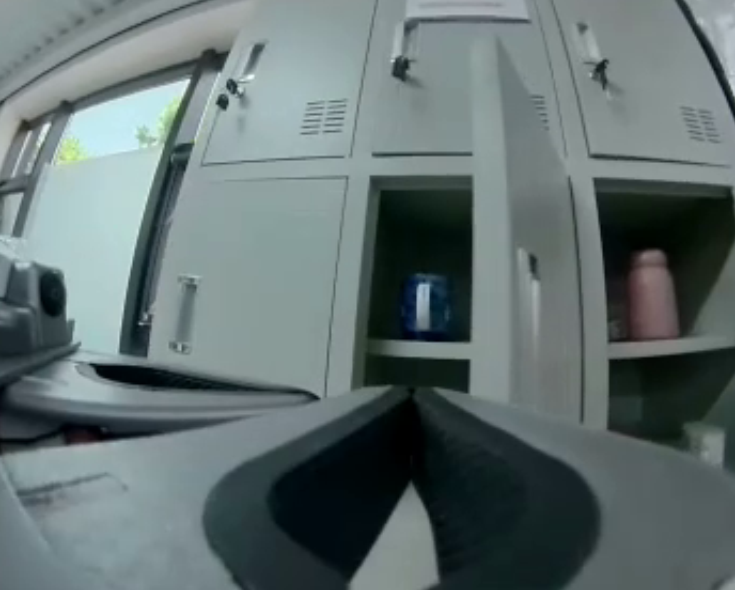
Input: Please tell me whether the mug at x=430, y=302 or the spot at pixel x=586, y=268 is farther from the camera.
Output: mug at x=430, y=302
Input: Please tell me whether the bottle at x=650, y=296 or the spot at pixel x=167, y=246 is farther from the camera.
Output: spot at pixel x=167, y=246
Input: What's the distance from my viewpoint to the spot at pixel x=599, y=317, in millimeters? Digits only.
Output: 324
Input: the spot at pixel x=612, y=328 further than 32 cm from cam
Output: Yes.
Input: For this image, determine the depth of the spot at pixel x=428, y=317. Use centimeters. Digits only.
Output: 42.6
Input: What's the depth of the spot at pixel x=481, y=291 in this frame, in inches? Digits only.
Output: 5.9
